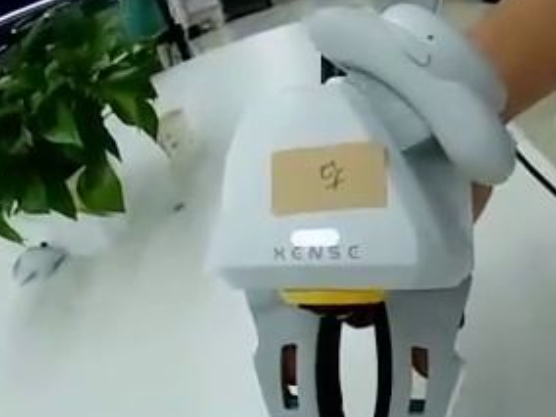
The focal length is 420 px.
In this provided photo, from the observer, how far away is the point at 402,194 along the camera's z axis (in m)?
0.09

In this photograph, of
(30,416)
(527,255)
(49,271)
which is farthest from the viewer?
(49,271)

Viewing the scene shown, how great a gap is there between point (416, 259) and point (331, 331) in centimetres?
8.7

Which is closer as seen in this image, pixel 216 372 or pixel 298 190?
pixel 298 190

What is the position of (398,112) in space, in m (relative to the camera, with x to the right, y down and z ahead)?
(0.027, -0.023, 0.091)

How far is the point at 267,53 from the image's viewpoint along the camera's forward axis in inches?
47.82

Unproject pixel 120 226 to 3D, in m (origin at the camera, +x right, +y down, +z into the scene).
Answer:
(-0.249, 0.018, 0.623)

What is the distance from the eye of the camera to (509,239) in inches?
13.52

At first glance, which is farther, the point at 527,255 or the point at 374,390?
the point at 527,255

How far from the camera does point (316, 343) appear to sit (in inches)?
6.07

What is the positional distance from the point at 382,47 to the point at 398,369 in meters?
0.12

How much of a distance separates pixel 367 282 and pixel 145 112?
538 millimetres

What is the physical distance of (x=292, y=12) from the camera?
4.78 m

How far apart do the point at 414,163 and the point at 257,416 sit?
0.870 feet

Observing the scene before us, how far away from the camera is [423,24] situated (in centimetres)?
8.1

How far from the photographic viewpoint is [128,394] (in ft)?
1.16

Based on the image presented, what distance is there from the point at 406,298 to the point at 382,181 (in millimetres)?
72

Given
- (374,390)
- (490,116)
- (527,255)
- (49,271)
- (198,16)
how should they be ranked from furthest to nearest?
(198,16) → (49,271) → (527,255) → (374,390) → (490,116)

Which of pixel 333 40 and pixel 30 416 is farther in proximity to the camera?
pixel 30 416

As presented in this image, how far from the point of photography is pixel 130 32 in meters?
1.52

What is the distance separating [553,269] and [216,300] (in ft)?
1.06

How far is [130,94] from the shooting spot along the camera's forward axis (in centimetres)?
48.8

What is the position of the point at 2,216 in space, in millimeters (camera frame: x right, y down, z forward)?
(-382, -14, 484)
